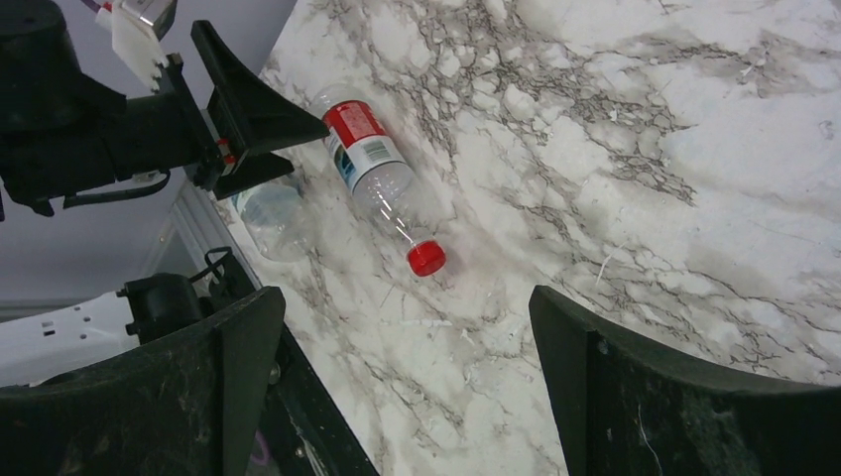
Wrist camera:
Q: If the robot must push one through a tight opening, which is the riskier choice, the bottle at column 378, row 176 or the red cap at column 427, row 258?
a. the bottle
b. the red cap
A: a
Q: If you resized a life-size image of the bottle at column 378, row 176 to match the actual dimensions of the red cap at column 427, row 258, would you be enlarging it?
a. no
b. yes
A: a
